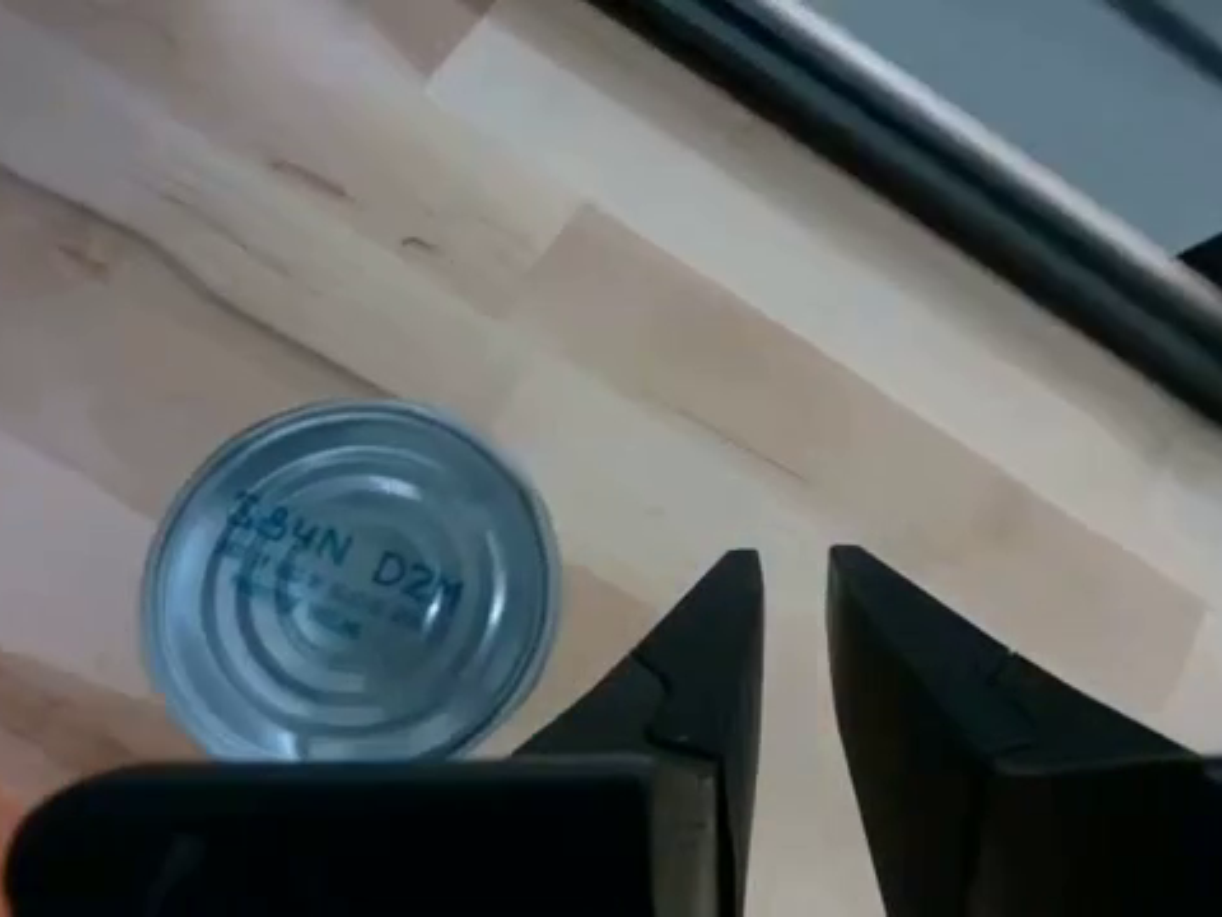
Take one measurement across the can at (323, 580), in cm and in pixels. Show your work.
Physical size ~ 8.3 cm
Edge pixels: (141, 580), (558, 580)
Apparent size = 558 - 141 = 417 px
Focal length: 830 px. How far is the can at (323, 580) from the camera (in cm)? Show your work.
Depth = focal length * physical size / apparent size = 830 * 8.3 / 417 = 16.5 cm
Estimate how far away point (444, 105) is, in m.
0.23
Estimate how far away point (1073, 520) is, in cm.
24.7
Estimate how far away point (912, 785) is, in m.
0.07
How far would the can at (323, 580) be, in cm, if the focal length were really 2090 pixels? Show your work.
Depth = focal length * physical size / apparent size = 2090 * 8.3 / 417 = 41.6 cm
